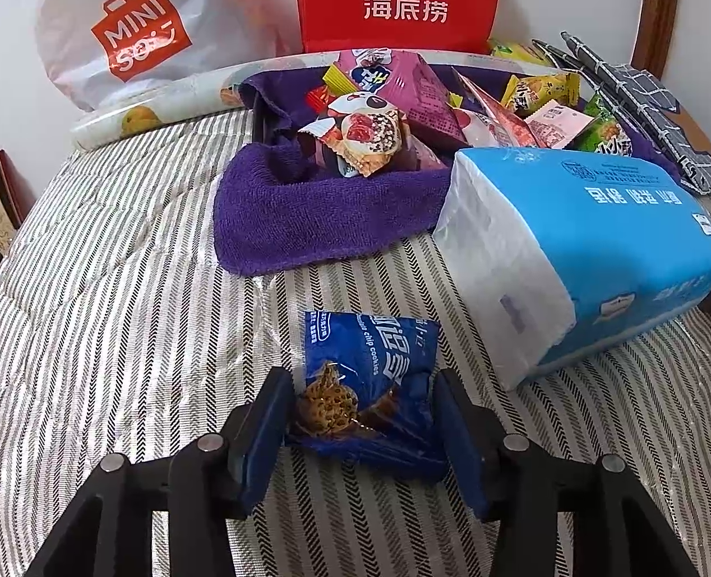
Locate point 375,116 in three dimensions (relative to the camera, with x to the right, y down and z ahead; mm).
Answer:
(9, -79, 144)

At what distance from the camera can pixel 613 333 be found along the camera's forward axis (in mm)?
103

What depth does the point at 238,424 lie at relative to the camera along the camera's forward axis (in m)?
0.09

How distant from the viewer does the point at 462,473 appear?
0.248ft

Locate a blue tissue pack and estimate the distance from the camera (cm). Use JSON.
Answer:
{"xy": [592, 242], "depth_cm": 9.0}

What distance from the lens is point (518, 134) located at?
8.66 inches

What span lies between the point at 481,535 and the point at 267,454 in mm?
75

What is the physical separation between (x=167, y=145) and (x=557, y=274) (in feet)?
1.00

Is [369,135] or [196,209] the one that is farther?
[196,209]

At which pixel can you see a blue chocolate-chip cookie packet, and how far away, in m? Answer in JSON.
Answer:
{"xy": [368, 381], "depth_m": 0.109}

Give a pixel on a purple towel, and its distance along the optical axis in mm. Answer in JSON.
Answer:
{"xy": [324, 213], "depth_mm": 141}

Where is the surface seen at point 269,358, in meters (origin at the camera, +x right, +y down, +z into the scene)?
(-0.034, 0.028, 0.132)

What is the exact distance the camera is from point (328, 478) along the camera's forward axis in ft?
0.33

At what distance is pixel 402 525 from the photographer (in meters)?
0.09

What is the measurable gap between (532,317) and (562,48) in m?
0.64

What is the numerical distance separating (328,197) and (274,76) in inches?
7.87

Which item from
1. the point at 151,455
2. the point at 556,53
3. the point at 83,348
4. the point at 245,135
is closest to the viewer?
the point at 151,455

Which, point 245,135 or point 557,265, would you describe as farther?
point 245,135

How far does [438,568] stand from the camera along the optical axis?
0.08m

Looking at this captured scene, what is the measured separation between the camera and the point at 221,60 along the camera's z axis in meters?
0.27

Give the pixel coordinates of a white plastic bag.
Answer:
(133,23)
